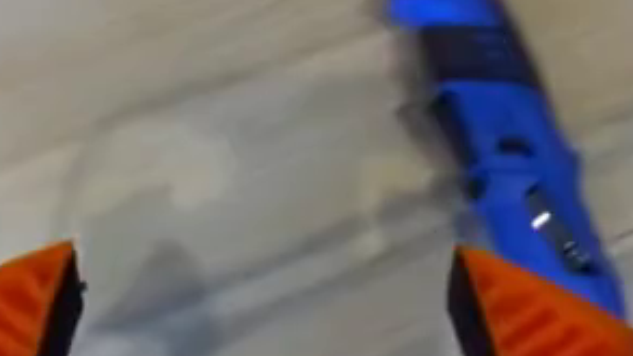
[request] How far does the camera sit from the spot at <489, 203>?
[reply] 36.9 cm
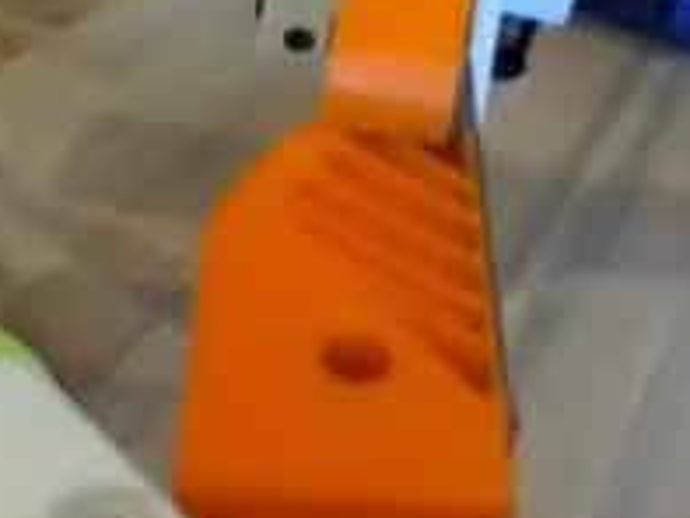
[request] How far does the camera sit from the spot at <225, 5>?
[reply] 60.0 cm
